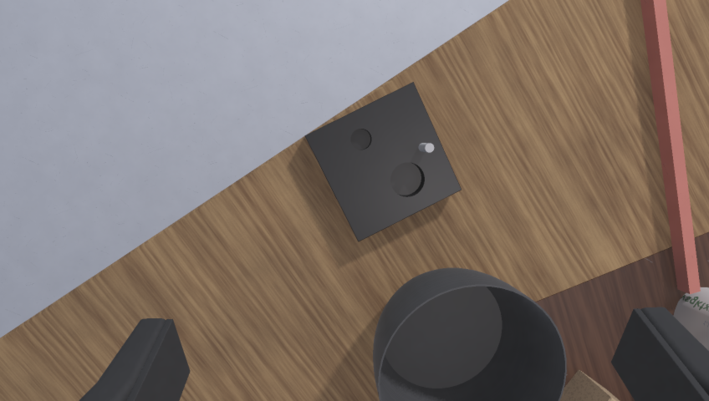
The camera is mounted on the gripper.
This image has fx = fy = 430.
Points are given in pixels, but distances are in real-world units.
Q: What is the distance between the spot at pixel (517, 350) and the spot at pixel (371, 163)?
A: 0.174 m
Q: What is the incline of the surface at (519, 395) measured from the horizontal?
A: 83°
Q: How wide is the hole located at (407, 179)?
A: 0.024 m
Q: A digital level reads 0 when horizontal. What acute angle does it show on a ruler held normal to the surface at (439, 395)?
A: 23°
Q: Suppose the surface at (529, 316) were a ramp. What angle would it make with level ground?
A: 82°
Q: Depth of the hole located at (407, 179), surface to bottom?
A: 0.010 m
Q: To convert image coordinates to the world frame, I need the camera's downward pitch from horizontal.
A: 80°
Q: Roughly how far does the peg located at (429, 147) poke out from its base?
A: 0.018 m
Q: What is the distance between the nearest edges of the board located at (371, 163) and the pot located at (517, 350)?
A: 0.040 m
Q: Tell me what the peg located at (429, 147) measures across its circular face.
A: 0.006 m
